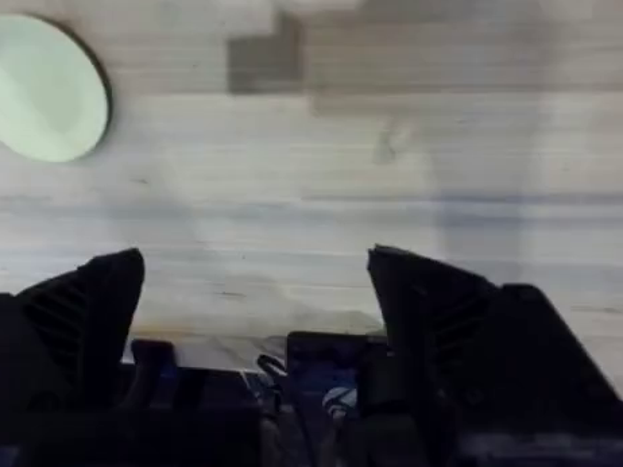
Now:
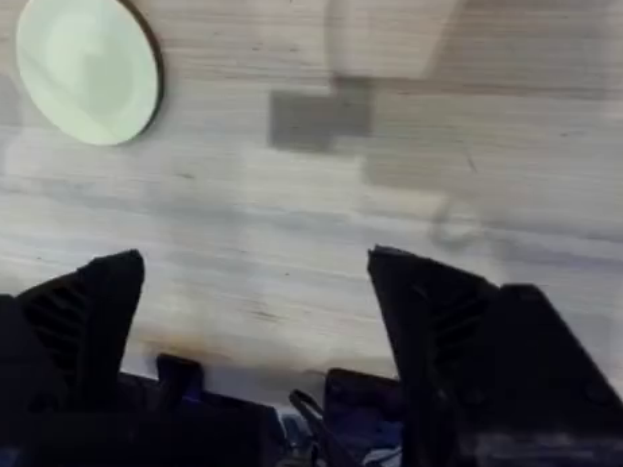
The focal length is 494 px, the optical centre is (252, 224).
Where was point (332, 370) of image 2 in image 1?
[291, 333]
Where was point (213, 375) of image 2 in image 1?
[185, 352]
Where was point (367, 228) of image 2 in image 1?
[312, 211]
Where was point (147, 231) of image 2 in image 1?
[110, 233]
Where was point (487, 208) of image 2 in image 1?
[407, 186]
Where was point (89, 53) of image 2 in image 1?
[36, 78]
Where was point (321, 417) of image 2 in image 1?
[286, 374]
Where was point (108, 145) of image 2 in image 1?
[64, 160]
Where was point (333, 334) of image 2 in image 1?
[289, 303]
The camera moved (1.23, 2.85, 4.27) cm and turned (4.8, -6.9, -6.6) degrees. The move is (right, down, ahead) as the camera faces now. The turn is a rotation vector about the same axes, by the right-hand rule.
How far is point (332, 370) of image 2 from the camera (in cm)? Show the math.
Same point in image 1: (291, 333)
Lens distortion: small
With the camera's turn undone = (291, 333) rotated by (-4.8, 6.9, 6.6) degrees = (337, 387)
Disparity in y = 387 − 370 = 17 px
Pixels from centre = 387 − 224 = 163 px
Depth = (focal length × move down − pixels from centre × move ahead) / disparity = (494 × 2.85 − 163 × 4.27) / 17 = (1407.9 − 696.01) / 17 = 711.89 / 17 = 41.9 cm
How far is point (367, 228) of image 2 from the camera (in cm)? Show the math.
Same point in image 1: (312, 211)
Lens distortion: small
With the camera's turn undone = (312, 211) rotated by (-4.8, 6.9, 6.6) degrees = (372, 263)
Disparity in y = 263 − 228 = 35 px
Pixels from centre = 263 − 224 = 39 px
Depth = (focal length × move down − pixels from centre × move ahead) / disparity = (494 × 2.85 − 39 × 4.27) / 35 = (1407.9 − 166.53) / 35 = 1241.37 / 35 = 35.5 cm
